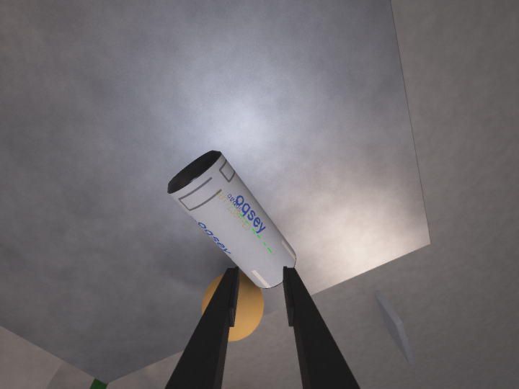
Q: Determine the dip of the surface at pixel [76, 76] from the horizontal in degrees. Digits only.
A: 0
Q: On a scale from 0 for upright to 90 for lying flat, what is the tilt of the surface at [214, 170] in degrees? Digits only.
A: 44
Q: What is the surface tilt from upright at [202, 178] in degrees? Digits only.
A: 68
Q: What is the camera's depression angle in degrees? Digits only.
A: 64
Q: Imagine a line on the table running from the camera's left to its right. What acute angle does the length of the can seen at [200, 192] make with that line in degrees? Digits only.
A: 57
